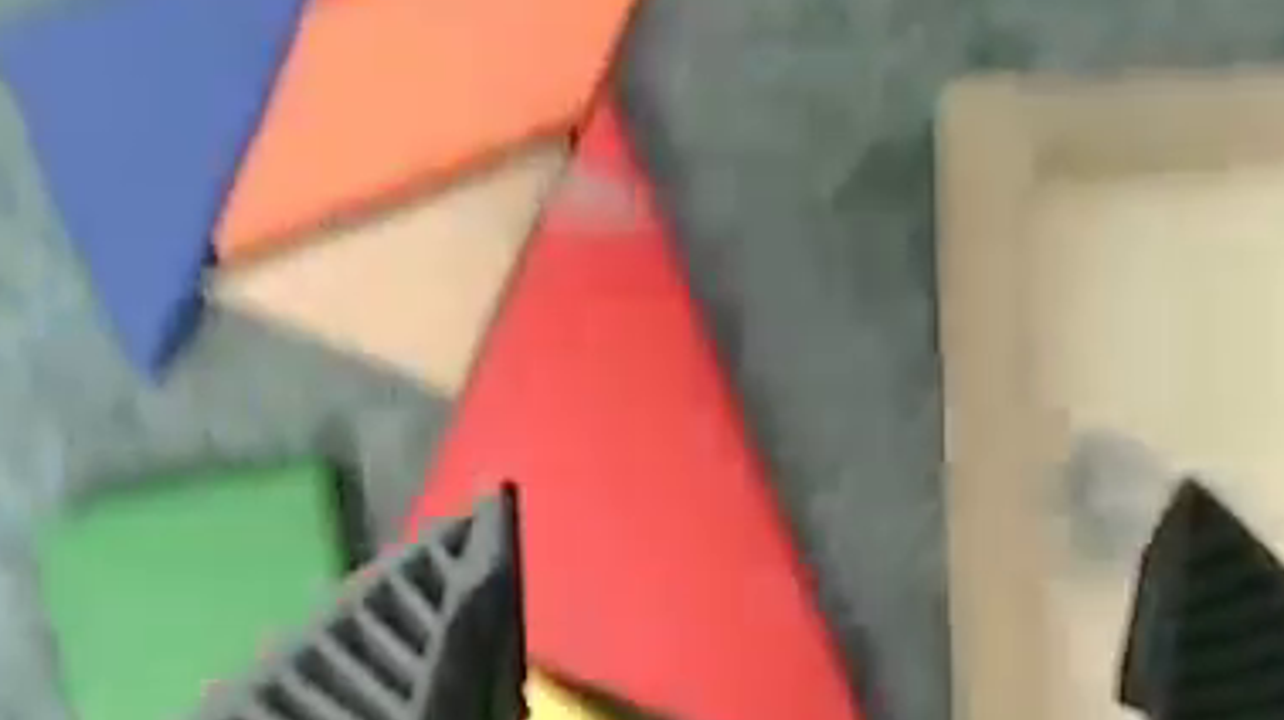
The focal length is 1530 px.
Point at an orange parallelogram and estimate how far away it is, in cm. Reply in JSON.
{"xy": [450, 45], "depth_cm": 18.6}
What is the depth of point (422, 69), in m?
0.186
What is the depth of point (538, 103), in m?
0.187
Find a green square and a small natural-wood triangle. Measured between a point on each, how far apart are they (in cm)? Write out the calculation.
Green square: at (185, 592), depth ≈ 18.7 cm
Small natural-wood triangle: at (402, 270), depth ≈ 18.8 cm
Offset across the image ≈ 4.7 cm
Depth offset = 18.8 − 18.7 = 0.1 cm
Straight-line distance = √(offset across the image² + depth offset²) = √(4.7² + 0.1²) = 4.7 cm
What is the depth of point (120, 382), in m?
0.196
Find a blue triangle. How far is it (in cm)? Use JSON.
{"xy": [164, 100], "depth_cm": 18.5}
